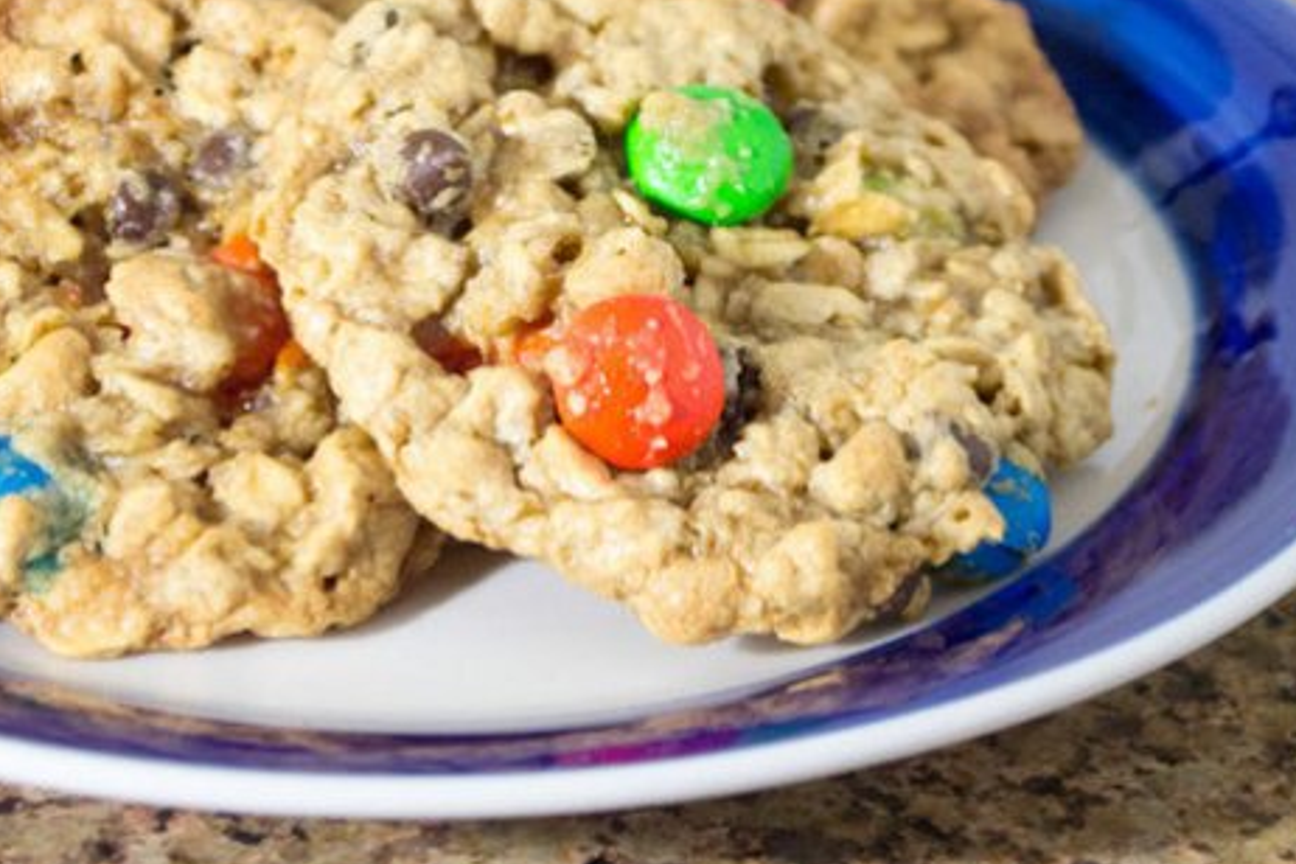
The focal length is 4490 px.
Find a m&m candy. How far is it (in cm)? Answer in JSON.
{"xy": [638, 380], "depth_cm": 32.8}
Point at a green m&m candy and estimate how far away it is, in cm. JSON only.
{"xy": [708, 152], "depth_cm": 34.8}
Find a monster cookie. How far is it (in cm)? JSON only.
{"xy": [677, 295], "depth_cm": 34.0}
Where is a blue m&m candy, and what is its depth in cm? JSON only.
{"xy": [1016, 525], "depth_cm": 33.7}
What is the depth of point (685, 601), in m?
0.324
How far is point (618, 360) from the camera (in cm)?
32.9
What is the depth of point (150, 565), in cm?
33.0
